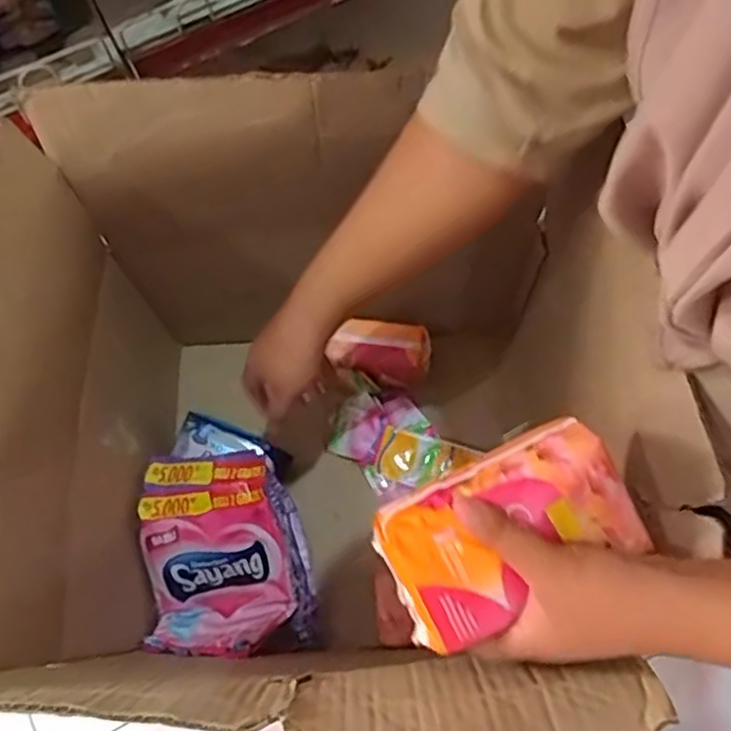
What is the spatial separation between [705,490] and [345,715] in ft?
0.77

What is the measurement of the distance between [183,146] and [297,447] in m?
0.36

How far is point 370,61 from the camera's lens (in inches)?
41.64

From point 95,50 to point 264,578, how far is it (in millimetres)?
580

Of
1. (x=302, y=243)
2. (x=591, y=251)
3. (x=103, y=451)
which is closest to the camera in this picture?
(x=591, y=251)

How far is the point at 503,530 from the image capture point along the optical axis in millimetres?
356

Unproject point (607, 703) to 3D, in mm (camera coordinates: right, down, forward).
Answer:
(128, 179, 359)

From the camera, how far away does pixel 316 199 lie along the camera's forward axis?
0.57 metres

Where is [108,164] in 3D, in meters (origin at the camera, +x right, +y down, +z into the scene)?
(-0.200, -0.155, 0.536)

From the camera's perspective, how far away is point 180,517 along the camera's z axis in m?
0.67

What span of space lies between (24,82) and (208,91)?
0.35 meters

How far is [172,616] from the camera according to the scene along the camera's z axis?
69.6 centimetres

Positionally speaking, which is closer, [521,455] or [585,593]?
[585,593]

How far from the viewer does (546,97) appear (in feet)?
1.22

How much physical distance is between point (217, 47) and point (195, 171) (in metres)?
0.31

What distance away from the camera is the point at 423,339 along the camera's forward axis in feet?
2.54

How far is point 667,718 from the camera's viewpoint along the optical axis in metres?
0.34

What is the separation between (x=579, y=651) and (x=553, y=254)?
350 mm

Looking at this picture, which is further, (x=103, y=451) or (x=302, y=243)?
(x=103, y=451)

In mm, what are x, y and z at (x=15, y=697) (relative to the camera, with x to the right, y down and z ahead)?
(-186, 176, 354)

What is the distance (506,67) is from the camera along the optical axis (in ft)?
1.22

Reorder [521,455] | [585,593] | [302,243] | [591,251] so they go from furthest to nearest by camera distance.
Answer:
[302,243] > [591,251] > [521,455] > [585,593]

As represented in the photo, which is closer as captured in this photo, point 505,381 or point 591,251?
point 591,251
